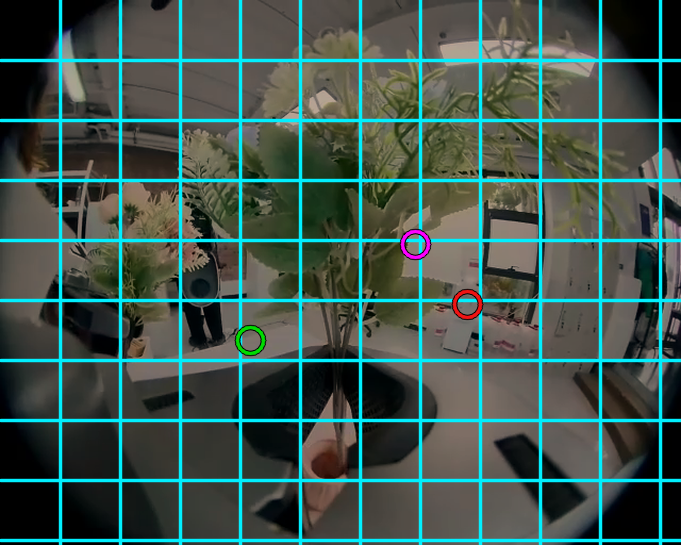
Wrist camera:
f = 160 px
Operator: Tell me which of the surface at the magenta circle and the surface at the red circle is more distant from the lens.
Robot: the surface at the magenta circle
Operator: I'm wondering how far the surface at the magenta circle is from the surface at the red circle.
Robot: about 4.3 feet
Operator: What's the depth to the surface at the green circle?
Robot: about 1.5 feet
